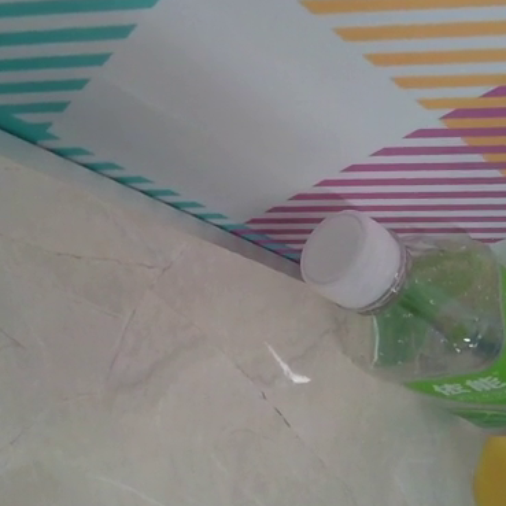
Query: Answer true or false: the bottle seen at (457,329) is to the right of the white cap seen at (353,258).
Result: true
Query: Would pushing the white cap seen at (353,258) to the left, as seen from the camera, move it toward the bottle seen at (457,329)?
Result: no
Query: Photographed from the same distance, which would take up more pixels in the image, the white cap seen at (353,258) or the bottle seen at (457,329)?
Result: the bottle
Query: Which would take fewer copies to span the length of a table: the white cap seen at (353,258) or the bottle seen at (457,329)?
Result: the bottle
